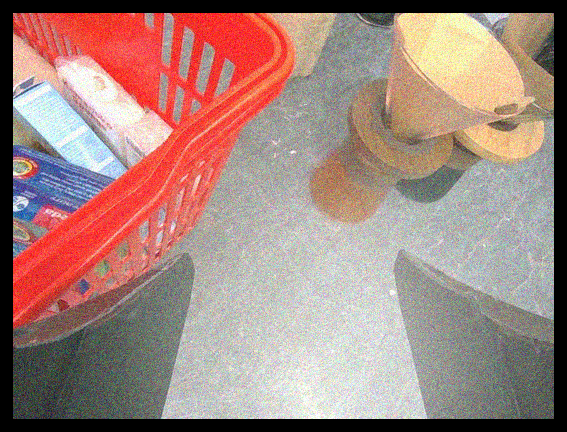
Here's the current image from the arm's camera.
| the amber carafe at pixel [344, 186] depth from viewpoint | 38 centimeters. |
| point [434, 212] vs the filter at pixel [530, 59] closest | The filter at pixel [530, 59]. |
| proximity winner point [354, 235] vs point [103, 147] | Point [103, 147]. |
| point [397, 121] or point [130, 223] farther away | Point [397, 121]. |
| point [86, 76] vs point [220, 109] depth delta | 12 centimeters. |
